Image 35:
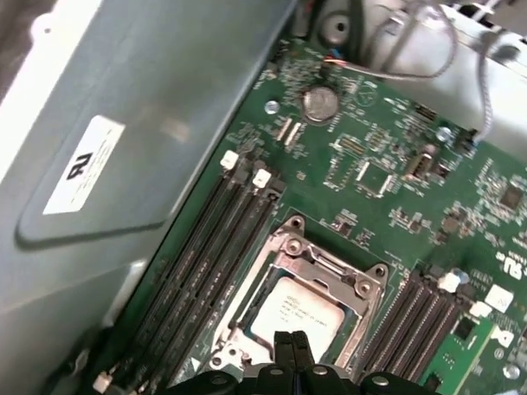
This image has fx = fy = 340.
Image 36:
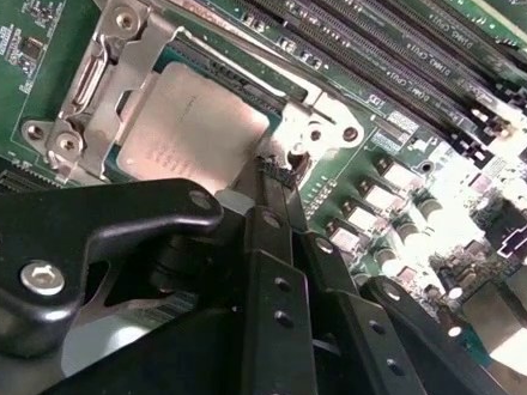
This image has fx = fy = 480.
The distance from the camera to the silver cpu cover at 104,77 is 0.15 m.
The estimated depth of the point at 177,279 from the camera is 0.11 m.
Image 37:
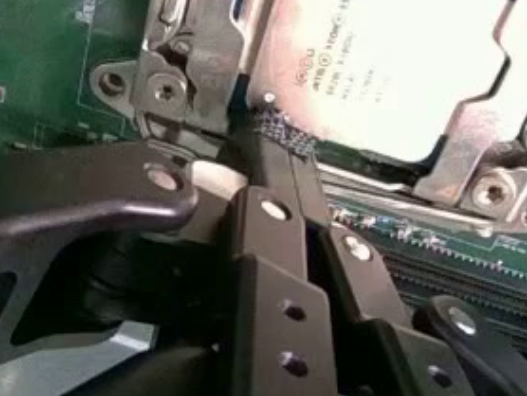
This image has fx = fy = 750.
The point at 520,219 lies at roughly 0.16 m from the camera.
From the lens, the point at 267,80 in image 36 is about 0.15 m away.
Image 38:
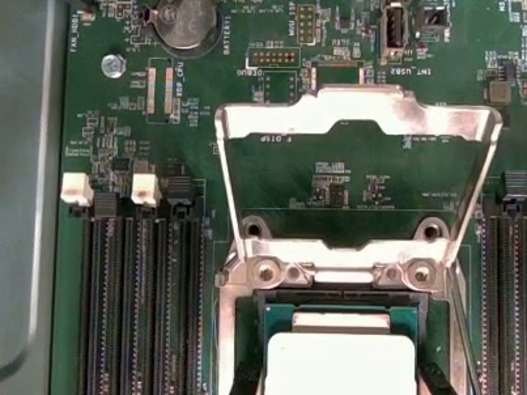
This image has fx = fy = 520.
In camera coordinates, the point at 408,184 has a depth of 0.16 m.
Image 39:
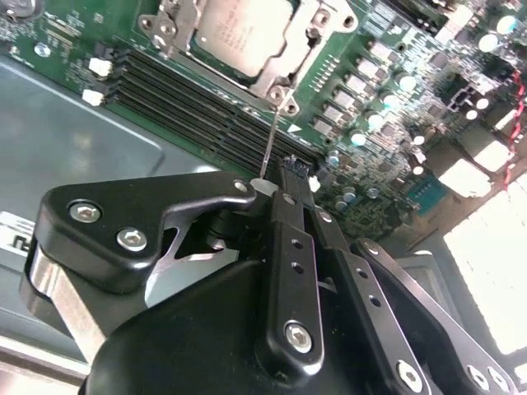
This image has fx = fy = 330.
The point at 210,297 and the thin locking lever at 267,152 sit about 0.15 m from each other.
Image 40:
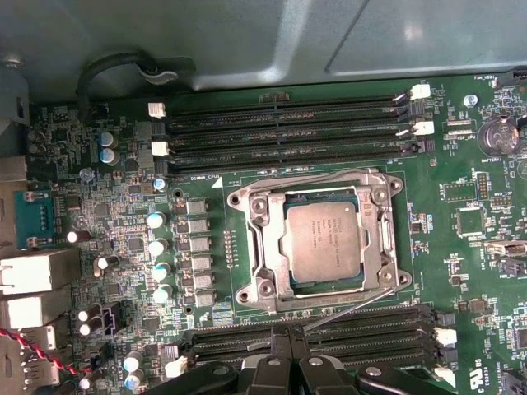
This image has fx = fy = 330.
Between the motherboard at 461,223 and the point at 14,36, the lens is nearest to the point at 14,36.
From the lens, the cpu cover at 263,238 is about 0.18 m away.
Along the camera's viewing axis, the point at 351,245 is 0.18 m out.
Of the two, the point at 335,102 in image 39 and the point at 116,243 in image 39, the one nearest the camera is the point at 116,243 in image 39.
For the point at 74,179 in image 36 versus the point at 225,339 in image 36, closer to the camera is the point at 225,339 in image 36.
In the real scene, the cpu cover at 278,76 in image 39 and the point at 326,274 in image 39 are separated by 0.13 m, point to point.
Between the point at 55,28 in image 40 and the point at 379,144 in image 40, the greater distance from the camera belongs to the point at 379,144 in image 40.
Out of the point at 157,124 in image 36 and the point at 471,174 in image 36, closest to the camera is the point at 157,124 in image 36.
